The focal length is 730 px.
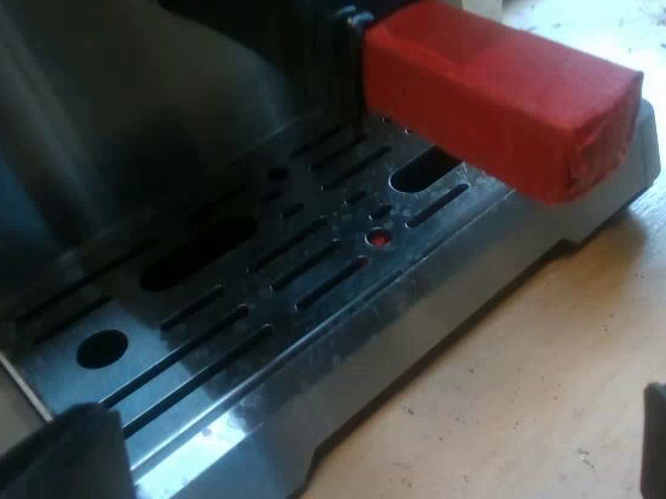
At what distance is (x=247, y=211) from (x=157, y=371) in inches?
3.47

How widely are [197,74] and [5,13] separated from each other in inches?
3.24

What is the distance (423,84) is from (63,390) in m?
0.190

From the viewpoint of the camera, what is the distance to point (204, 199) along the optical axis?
33.1 centimetres

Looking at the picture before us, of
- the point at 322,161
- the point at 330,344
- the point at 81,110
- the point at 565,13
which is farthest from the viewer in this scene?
the point at 565,13

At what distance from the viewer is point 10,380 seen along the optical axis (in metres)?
0.269

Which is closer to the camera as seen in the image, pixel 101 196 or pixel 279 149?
pixel 101 196

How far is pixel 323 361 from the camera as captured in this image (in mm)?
259

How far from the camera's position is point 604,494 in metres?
0.262

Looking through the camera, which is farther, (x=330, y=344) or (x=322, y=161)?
(x=322, y=161)

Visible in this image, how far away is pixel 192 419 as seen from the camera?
0.245 m

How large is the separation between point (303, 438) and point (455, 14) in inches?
6.70

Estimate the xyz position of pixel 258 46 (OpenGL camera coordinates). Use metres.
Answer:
(-0.016, 0.043, -0.157)

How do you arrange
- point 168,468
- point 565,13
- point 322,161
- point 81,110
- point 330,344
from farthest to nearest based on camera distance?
point 565,13, point 322,161, point 81,110, point 330,344, point 168,468

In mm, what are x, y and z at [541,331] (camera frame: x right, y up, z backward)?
(93, -37, -320)

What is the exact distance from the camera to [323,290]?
0.283 metres

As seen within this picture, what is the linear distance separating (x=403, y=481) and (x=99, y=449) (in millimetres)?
188

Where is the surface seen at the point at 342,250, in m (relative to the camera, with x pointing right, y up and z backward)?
(0.004, 0.000, -0.295)

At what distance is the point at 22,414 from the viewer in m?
0.258

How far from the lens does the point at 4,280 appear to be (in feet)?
0.980

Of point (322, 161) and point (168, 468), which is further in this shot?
point (322, 161)

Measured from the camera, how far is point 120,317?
283 mm

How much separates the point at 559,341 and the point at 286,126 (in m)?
0.166
